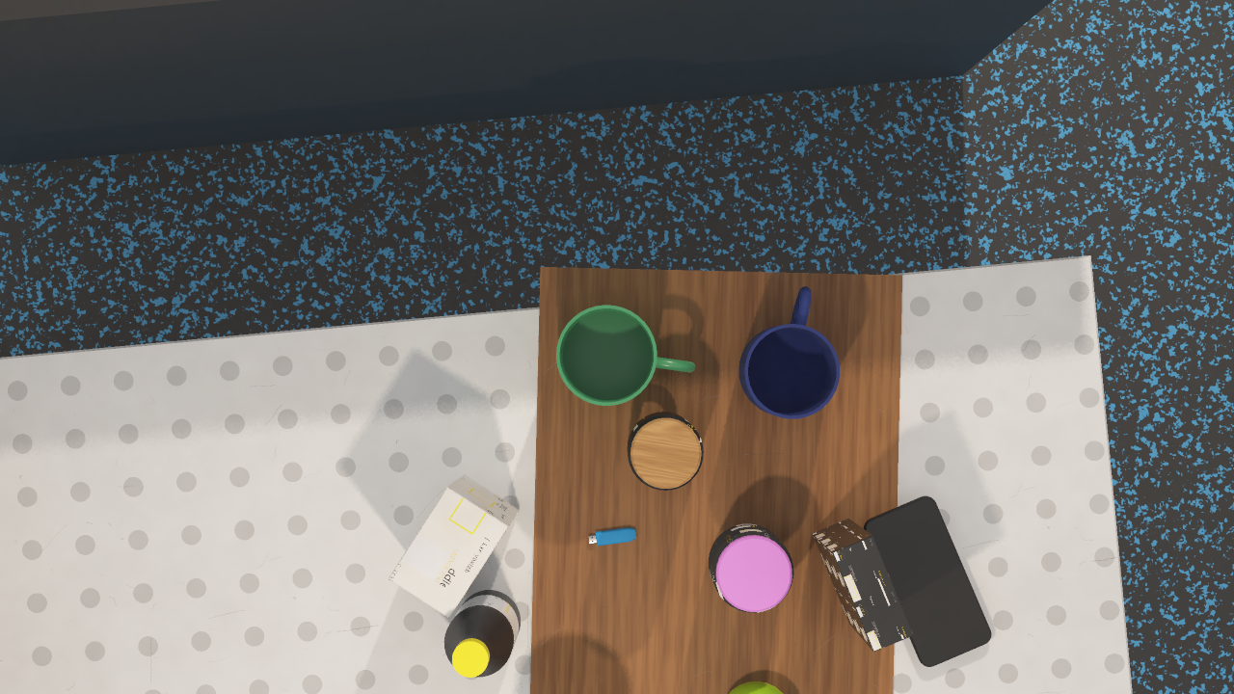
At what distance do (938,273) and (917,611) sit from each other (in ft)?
1.048

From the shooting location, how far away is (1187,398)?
2.460 m

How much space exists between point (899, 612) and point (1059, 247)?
3.051 ft

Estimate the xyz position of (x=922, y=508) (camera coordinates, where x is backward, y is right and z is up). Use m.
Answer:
(-1.832, 0.287, -0.152)

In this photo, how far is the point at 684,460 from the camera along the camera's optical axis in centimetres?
172.8

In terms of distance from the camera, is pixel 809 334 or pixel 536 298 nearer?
pixel 809 334

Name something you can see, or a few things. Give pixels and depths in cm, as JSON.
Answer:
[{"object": "phone", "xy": [929, 581], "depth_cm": 183.2}, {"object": "plug", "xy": [613, 536], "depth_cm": 183.4}]

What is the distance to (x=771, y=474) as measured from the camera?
6.040ft

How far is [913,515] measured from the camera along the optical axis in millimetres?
1832

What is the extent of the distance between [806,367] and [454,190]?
0.766m

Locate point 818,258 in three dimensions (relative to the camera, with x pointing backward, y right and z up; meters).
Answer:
(-2.462, 0.255, 0.111)

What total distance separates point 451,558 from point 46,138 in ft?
2.934

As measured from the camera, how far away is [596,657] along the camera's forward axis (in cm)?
184.1

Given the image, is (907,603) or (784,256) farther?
(784,256)

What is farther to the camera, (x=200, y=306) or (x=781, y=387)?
(x=200, y=306)

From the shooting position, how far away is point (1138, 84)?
2.462 m

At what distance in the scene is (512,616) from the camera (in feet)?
5.805

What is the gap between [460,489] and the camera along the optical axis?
1.707 metres
